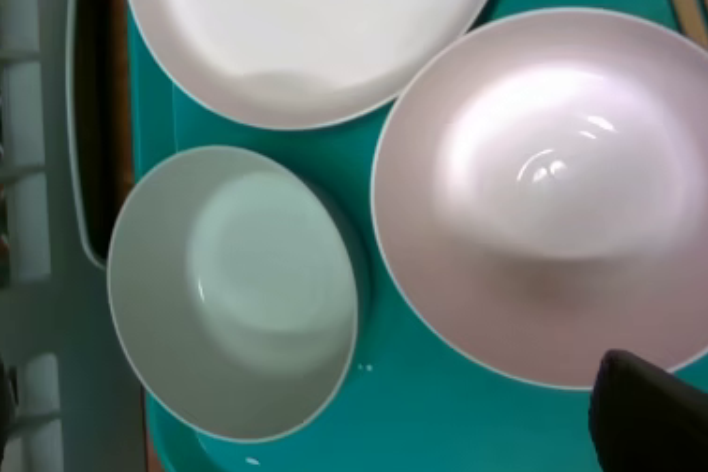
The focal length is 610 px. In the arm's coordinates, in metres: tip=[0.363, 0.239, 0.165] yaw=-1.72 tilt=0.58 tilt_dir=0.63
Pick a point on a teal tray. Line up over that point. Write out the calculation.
Teal tray: at (435, 429)
Spot straight below the gripper: (468, 238)
Gap right in the picture ≈ -0.015 m
Gap up in the picture ≈ -0.084 m
Picture right, in the arm's axes = (cos(yaw), sin(yaw)) = (cos(-1.72), sin(-1.72)) = (-0.149, -0.989)
Picture up, in the arm's axes = (-sin(yaw), cos(yaw)) = (0.989, -0.149)
Move = gap right × picture right + gap up × picture up = -0.015 × (-0.149, -0.989) + (-0.084) × (0.989, -0.149) = (-0.081, 0.027) m
Goal = tip + move = (0.363, 0.239) + (-0.081, 0.027) = (0.282, 0.266) m
Length of the move = √((-0.081)² + 0.027²) = 0.085 m
Lined up before moving (within 0.02 m)? 0.085 ≥ 0.02, so no
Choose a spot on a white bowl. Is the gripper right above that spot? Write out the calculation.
White bowl: at (235, 255)
Spot straight below the gripper: (468, 238)
Gap right in the picture ≈ -0.113 m
Gap up in the picture ≈ -0.018 m
Picture right, in the arm's axes = (cos(yaw), sin(yaw)) = (cos(-1.72), sin(-1.72)) = (-0.149, -0.989)
Picture up, in the arm's axes = (-sin(yaw), cos(yaw)) = (0.989, -0.149)
Move = gap right × picture right + gap up × picture up = -0.113 × (-0.149, -0.989) + (-0.018) × (0.989, -0.149) = (-0.001, 0.114) m
Goal = tip + move = (0.363, 0.239) + (-0.001, 0.114) = (0.362, 0.353) m
Length of the move = √((-0.001)² + 0.114²) = 0.114 m
Lined up (within 0.02 m)? 0.114 ≥ 0.02, so no
